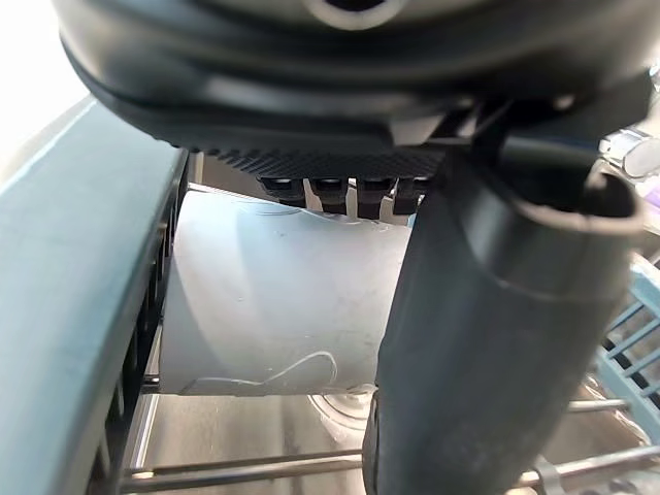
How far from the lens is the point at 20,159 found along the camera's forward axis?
0.260 feet

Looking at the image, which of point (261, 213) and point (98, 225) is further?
point (261, 213)

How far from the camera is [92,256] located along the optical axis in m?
0.068

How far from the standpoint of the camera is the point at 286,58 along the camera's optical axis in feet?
0.146

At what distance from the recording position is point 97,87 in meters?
0.051

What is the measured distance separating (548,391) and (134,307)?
3.25 inches

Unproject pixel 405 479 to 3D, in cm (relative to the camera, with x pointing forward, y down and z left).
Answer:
(7.0, 4.9, -1.4)

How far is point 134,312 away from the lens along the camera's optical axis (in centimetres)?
6.9

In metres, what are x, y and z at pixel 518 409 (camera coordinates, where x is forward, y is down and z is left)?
(0.054, 0.026, -0.030)

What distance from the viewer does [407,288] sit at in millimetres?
63

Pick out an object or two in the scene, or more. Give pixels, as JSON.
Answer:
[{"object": "cup", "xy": [279, 298]}]

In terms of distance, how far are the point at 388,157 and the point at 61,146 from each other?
9.6 centimetres

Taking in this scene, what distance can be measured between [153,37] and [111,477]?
3.18 inches

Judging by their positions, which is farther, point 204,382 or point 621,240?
point 204,382

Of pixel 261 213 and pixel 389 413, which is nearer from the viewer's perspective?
pixel 389 413

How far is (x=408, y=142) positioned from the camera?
53 mm

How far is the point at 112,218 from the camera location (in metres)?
0.078

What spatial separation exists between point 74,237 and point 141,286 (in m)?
0.018
